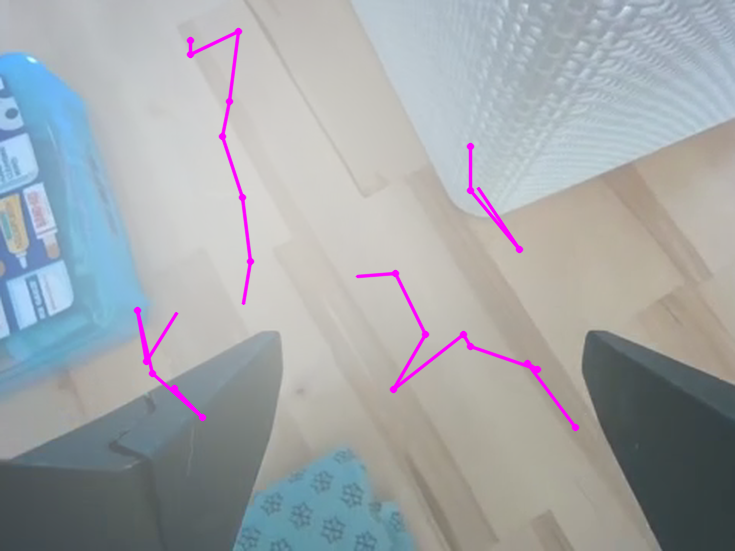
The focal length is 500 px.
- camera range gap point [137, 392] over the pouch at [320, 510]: 0.033 metres
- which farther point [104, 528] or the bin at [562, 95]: The bin at [562, 95]
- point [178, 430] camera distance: 0.065 metres
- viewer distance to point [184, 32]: 0.298 metres
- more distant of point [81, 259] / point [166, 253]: Point [166, 253]
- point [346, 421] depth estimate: 0.243 metres
